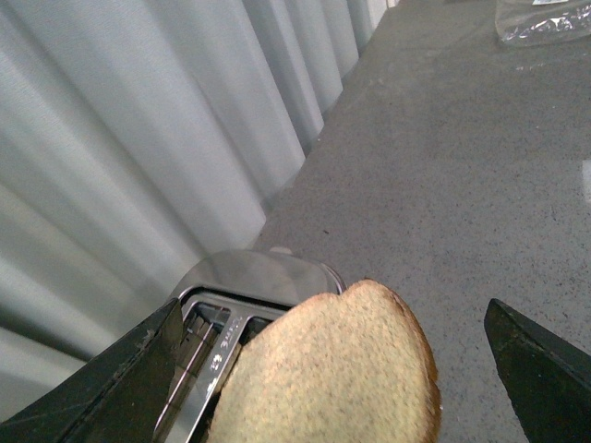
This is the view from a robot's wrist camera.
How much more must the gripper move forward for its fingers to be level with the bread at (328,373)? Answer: ~38 millimeters.
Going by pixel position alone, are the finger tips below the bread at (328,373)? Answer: No.
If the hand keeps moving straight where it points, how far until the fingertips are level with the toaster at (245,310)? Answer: ~128 millimeters.
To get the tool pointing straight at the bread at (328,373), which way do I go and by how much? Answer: Right by 7 millimeters and down by 75 millimeters.
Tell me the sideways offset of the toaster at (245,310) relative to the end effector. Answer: Left by 46 millimeters.
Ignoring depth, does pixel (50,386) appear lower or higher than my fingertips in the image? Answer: Lower.
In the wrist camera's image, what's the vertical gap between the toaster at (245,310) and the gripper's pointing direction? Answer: Down by 121 millimeters.
